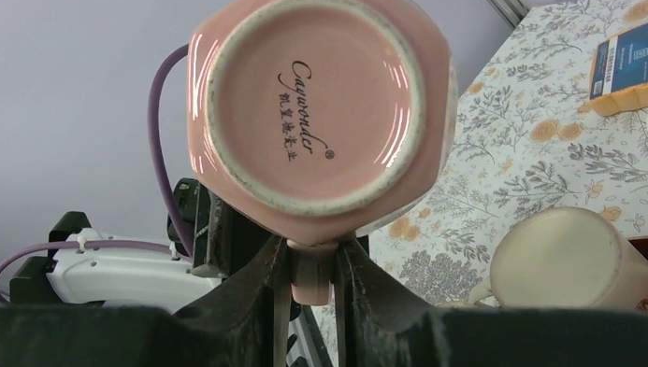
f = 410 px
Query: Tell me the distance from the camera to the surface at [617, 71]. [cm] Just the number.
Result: 47.4
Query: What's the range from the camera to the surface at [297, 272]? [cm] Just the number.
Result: 13.0
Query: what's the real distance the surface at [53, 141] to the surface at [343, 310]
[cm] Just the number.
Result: 76.0
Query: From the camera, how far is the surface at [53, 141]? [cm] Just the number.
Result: 68.5
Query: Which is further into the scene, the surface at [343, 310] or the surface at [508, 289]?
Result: surface at [508, 289]
